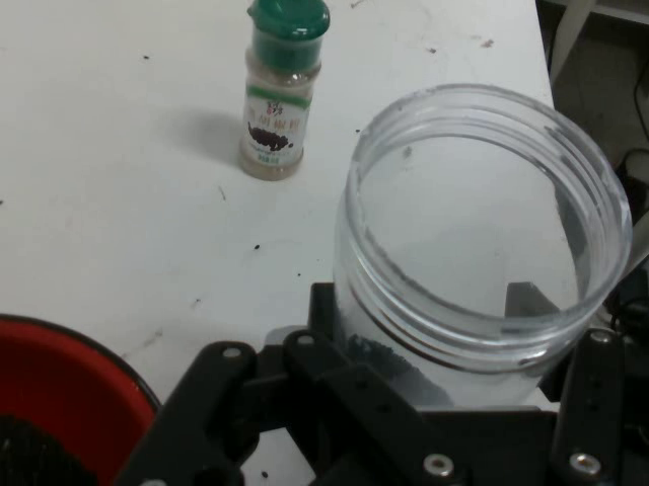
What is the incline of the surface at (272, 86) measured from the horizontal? approx. 88°
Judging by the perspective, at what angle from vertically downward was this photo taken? approx. 36°
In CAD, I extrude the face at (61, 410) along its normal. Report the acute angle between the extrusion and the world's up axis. approx. 61°
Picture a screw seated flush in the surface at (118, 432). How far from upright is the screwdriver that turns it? approx. 65°
